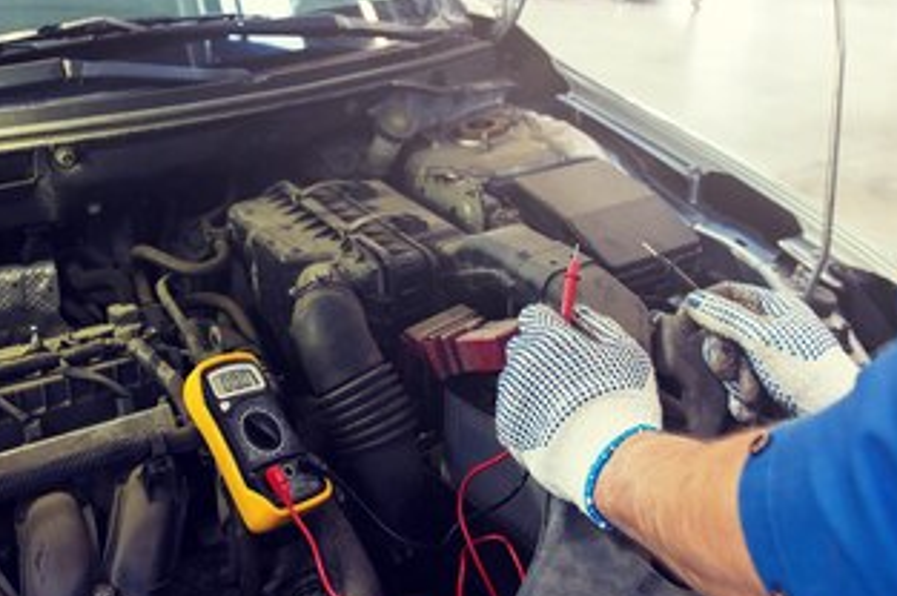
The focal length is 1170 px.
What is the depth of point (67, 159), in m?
1.009
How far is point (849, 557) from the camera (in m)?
0.511
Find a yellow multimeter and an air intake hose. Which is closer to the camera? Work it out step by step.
Yellow multimeter: at (250, 439), depth ~ 81.7 cm
Air intake hose: at (365, 414), depth ~ 90.7 cm
Comparison: 81.7 < 90.7
Closer: yellow multimeter
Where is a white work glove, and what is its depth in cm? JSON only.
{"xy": [574, 399], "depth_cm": 75.2}
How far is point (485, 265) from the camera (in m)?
0.984
